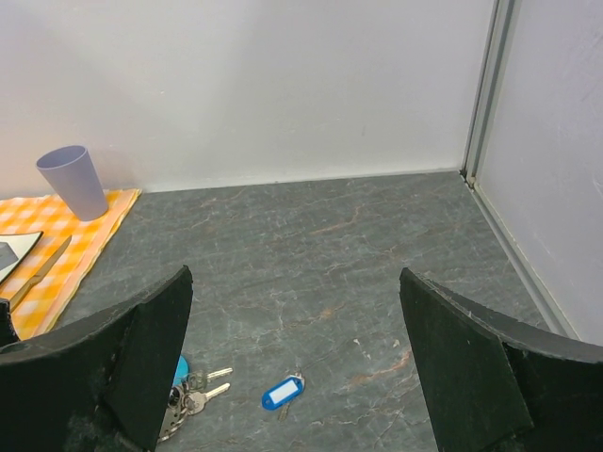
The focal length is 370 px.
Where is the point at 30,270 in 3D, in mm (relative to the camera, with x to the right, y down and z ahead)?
(-450, 73, 609)

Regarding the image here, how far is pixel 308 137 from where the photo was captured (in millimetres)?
726

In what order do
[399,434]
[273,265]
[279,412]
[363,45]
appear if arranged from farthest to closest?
1. [363,45]
2. [273,265]
3. [279,412]
4. [399,434]

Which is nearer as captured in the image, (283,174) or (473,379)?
(473,379)

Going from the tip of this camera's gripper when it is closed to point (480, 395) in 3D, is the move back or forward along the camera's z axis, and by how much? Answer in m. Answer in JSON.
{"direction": "back", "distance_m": 0.064}

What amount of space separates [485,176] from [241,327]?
536 millimetres

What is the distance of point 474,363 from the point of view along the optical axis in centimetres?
8.8

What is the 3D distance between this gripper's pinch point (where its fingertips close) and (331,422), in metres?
0.296

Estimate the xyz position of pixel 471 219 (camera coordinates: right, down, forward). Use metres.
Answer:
(0.282, -0.012, 0.603)

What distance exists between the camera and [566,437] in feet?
0.201

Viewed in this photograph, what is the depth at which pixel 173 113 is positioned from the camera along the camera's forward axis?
70.0 cm

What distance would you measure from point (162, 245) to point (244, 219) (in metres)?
0.148

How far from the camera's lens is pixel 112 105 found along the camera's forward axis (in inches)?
27.31

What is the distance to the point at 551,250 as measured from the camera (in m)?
0.509

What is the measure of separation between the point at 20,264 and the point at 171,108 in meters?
0.379

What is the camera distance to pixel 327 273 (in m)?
0.543

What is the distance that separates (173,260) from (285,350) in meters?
0.260

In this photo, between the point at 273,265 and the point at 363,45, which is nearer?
the point at 273,265

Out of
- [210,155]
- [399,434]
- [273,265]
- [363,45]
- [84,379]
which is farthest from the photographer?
[210,155]

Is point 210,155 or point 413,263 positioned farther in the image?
point 210,155

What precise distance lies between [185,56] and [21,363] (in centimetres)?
67.7

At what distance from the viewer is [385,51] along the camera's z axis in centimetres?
62.7

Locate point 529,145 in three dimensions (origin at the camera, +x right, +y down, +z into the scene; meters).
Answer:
(0.345, -0.123, 0.547)

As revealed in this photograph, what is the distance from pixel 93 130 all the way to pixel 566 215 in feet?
2.673

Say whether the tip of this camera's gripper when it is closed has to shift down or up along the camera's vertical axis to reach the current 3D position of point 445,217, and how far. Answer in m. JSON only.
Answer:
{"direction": "up", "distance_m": 0.038}

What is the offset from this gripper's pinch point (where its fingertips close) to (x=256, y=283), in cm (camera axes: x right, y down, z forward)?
(-6.1, 6.3, 39.4)

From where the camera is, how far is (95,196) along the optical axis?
0.698 m
